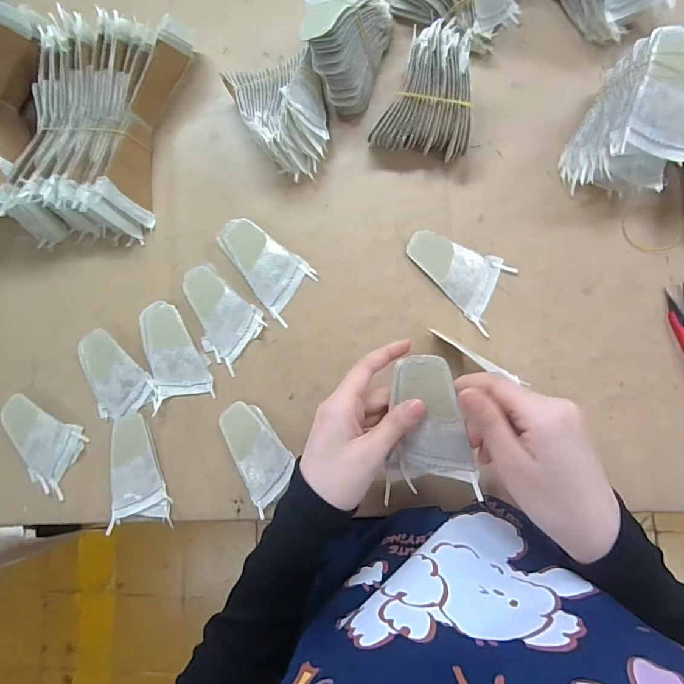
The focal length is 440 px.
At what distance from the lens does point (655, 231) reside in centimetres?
41.0

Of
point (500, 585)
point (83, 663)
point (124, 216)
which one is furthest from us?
point (83, 663)

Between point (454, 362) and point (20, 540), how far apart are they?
1.626ft

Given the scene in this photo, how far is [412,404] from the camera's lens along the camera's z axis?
0.320 meters

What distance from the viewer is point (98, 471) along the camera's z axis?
45.4 centimetres

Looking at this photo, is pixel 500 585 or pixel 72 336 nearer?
pixel 500 585

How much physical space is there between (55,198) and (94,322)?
0.125m

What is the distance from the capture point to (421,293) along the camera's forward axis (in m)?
0.428

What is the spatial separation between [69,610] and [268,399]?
115.6 cm

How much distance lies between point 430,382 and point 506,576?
0.134 meters

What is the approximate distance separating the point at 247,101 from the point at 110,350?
0.283 m

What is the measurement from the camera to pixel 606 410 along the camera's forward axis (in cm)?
40.2

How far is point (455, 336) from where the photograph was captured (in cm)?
42.2

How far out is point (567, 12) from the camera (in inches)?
16.85

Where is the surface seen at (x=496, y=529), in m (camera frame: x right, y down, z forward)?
(0.115, 0.139, 0.331)

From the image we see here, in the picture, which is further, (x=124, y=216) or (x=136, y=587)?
(x=136, y=587)

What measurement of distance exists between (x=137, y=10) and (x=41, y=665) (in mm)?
1487

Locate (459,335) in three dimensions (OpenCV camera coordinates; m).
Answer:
(0.113, -0.007, 0.422)

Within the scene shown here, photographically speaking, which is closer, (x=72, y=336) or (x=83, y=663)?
(x=72, y=336)

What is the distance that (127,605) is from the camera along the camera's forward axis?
1166 millimetres

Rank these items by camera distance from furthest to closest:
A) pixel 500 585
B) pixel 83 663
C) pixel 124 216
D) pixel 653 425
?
pixel 83 663, pixel 124 216, pixel 653 425, pixel 500 585

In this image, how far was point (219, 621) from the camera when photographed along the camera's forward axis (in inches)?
12.86

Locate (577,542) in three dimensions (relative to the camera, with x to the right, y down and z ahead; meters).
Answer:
(0.144, 0.122, 0.272)
